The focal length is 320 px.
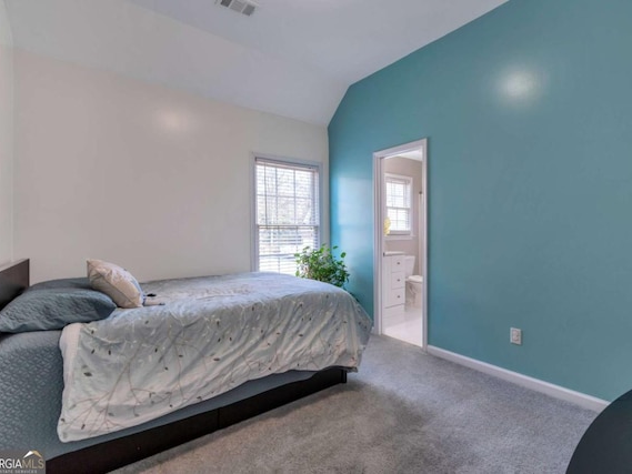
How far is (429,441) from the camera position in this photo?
175 centimetres

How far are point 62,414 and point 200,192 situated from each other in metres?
2.24

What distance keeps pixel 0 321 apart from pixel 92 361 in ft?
1.39

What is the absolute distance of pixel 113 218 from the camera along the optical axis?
114 inches

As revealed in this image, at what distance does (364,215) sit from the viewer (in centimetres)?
371

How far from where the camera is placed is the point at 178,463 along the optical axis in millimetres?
1651

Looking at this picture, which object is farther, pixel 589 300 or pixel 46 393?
pixel 589 300

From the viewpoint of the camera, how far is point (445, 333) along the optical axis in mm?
2890

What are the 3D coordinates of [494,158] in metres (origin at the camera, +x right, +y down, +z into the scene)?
(1.43, -0.63, 2.50)

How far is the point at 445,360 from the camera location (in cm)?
286

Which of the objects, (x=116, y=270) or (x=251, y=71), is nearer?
(x=116, y=270)

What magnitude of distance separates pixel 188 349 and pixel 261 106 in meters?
2.79

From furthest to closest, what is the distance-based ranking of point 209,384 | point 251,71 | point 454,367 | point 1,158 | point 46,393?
point 251,71 > point 454,367 > point 1,158 > point 209,384 > point 46,393

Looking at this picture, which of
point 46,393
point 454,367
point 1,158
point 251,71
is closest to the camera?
point 46,393

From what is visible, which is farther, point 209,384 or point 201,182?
point 201,182

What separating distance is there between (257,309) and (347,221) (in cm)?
216

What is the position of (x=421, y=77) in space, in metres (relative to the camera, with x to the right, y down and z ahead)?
(1.01, -1.52, 3.02)

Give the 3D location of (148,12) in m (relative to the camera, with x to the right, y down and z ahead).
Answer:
(-1.30, -1.75, 2.58)

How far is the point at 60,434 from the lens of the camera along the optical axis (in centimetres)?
144

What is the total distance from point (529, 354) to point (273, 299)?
1.93 m

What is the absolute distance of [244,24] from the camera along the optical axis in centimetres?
271

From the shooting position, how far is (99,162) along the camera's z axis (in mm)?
2824

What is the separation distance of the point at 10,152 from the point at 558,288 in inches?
160
